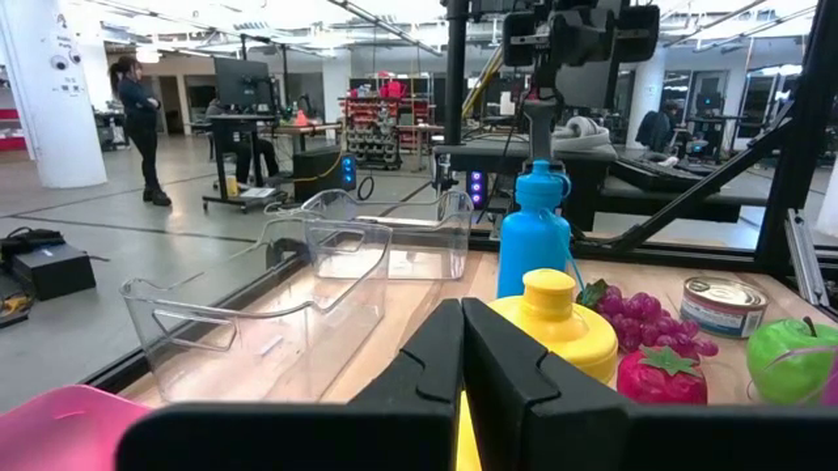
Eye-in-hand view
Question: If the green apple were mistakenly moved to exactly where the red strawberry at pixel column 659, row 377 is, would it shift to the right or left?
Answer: left

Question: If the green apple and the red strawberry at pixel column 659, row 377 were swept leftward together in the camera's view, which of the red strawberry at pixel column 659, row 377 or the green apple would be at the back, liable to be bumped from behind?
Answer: the green apple

